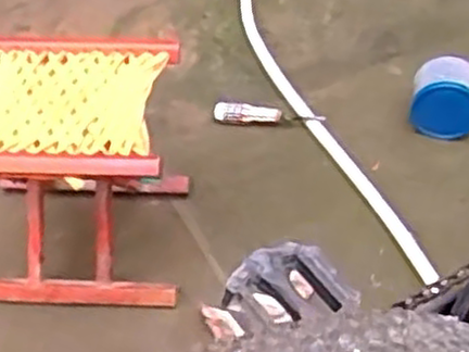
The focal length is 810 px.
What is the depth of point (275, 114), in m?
1.423
